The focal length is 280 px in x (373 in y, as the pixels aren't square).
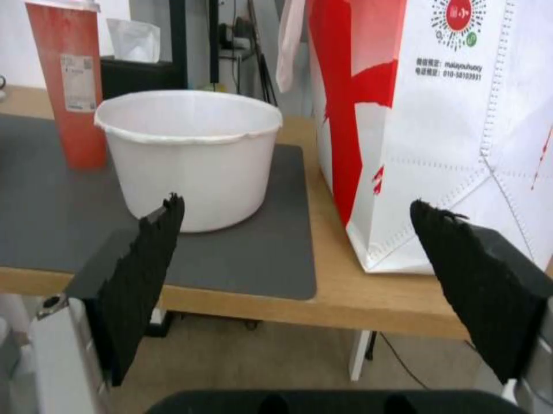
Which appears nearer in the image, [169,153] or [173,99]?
[169,153]

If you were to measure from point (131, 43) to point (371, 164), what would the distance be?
0.711m

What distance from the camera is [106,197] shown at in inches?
15.62

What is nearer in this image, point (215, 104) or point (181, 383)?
point (215, 104)

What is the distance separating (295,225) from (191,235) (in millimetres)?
132

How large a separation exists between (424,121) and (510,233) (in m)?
0.135

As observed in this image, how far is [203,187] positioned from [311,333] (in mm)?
1137

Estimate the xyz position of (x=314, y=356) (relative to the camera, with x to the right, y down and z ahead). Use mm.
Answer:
(164, 493, 1226)

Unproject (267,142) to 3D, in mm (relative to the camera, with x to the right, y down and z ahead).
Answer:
(-11, -58, 336)

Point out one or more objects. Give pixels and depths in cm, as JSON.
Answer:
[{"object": "red-and-white takeout bag", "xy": [438, 114], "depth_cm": 26.0}, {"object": "white plastic bowl", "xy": [189, 156], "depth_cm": 28.6}, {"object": "red drink cup", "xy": [69, 87], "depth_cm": 39.7}]

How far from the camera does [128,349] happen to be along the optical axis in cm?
8.3

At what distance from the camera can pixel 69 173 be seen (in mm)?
438

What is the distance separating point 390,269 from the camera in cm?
30.5

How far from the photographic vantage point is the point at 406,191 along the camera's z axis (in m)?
0.280

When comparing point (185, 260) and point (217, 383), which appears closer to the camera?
point (185, 260)

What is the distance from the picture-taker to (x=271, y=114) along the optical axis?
0.422m

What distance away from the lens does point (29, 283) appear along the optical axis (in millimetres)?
284

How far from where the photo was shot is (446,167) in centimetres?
27.2
